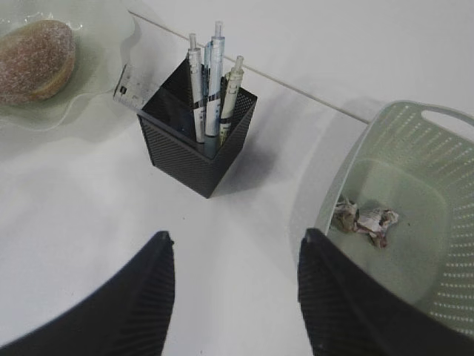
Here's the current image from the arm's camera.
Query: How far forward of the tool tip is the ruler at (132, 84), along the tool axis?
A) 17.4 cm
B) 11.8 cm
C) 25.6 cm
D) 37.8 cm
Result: A
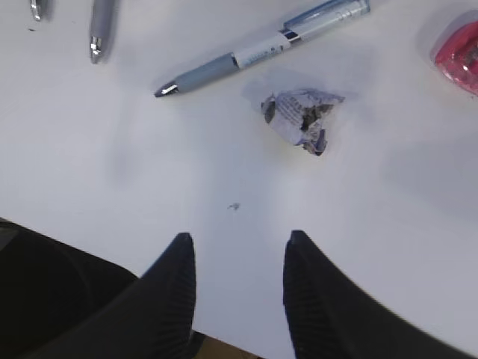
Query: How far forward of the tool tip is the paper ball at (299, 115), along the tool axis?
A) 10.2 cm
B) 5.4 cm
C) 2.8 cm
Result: A
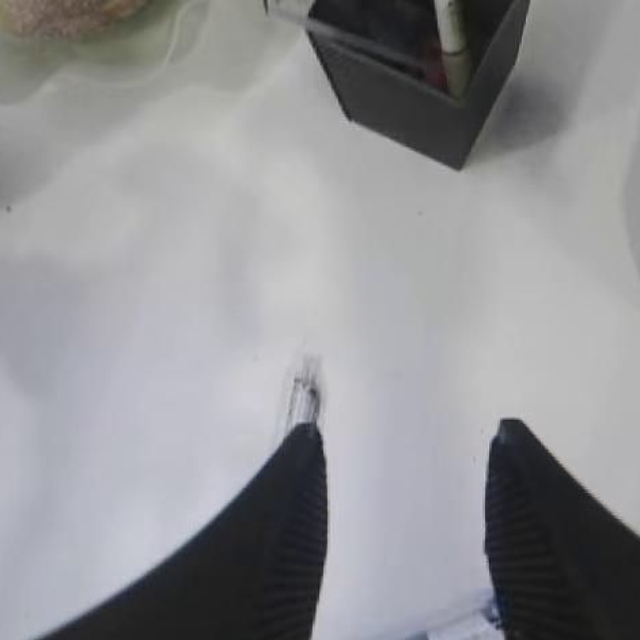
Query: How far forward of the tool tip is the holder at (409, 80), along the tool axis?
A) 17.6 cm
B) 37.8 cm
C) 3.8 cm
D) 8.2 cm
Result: A
